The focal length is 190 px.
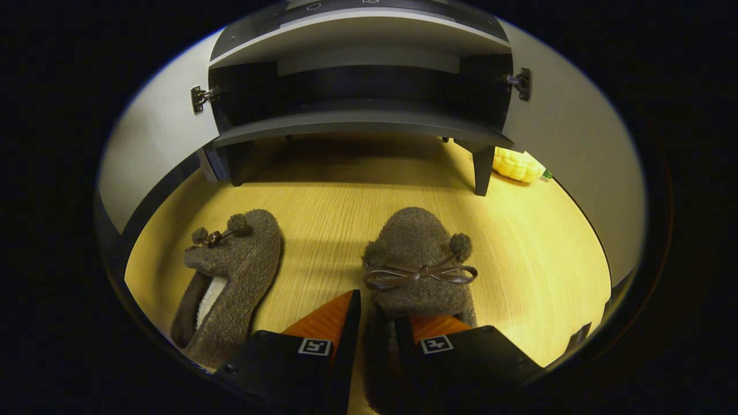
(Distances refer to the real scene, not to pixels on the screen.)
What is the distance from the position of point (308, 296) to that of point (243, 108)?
43.1 cm

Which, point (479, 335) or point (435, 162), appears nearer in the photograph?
point (479, 335)

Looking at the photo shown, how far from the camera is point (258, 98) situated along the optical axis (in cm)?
30.3

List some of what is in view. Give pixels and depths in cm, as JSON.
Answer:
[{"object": "pale wood-grain floor", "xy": [346, 196], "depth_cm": 26.8}, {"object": "knobbly yellow toy", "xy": [516, 165], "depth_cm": 26.5}]

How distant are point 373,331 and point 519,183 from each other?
1.331 ft

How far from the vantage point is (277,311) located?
14.0cm

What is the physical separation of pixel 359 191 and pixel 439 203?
12.0cm

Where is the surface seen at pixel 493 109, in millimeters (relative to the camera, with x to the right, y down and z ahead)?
(190, -180, 193)

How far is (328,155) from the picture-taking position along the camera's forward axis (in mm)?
373

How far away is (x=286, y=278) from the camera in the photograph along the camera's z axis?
16.9cm

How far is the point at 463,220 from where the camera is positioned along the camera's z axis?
0.735 ft

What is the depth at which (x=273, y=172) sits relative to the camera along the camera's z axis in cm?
33.6

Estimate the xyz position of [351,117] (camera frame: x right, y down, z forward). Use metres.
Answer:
(-0.026, -0.151, 0.227)

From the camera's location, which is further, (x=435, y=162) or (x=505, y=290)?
(x=435, y=162)

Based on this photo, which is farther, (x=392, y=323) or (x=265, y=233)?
(x=265, y=233)

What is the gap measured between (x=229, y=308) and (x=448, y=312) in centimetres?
16.7

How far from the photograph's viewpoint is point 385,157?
14.05 inches

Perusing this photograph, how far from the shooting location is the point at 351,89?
0.424 m
